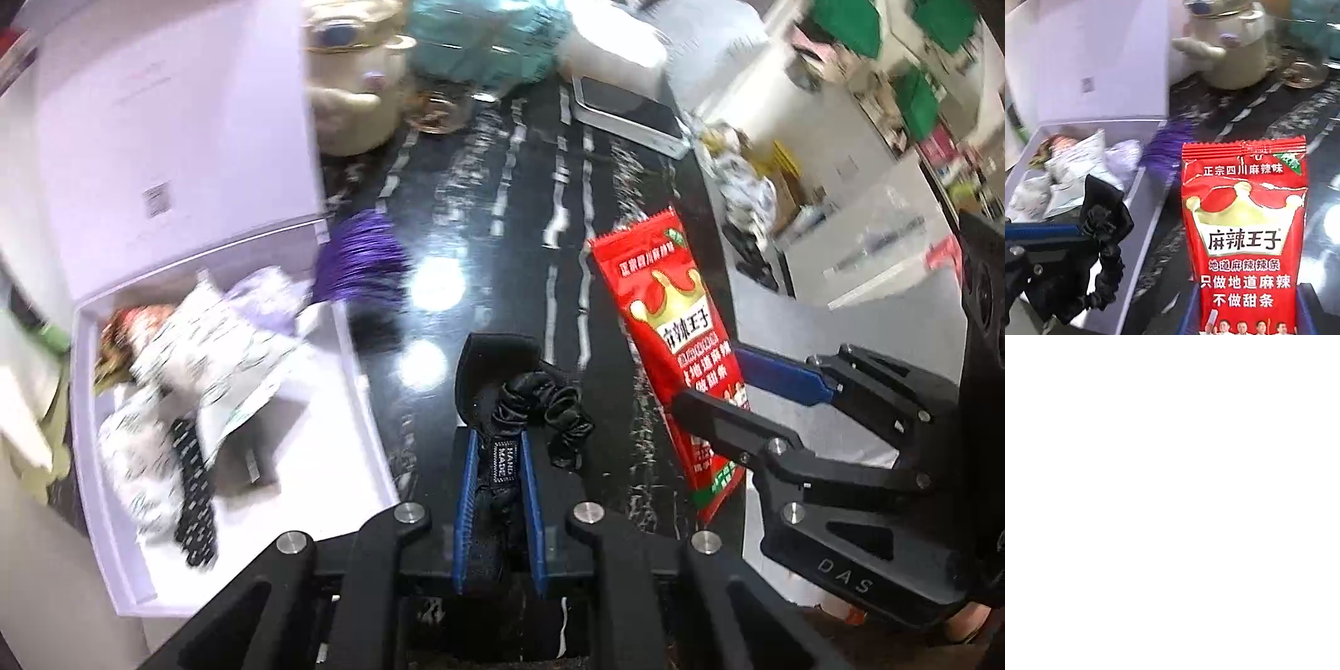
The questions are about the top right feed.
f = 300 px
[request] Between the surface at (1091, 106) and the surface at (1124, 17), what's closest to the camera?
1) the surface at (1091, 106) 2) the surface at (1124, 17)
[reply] 2
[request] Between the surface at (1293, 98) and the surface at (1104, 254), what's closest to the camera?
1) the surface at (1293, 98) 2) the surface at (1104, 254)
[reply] 2
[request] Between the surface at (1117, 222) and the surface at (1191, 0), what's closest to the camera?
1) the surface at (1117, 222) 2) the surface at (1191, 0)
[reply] 1
